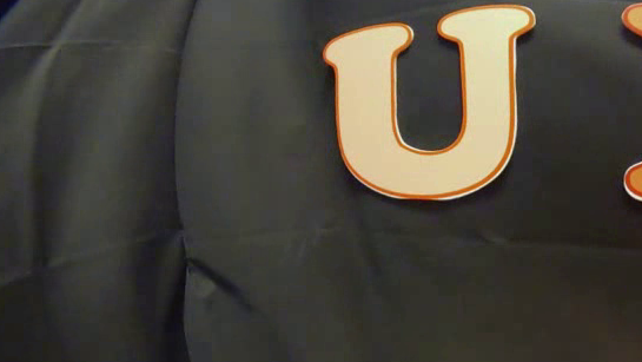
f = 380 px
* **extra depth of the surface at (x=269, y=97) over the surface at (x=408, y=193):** 108 mm.
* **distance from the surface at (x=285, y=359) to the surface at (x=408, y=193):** 379 mm.
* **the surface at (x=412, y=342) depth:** 506 mm.
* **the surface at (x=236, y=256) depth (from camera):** 611 mm.
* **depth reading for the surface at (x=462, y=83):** 453 mm.
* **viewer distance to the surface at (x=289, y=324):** 585 mm.
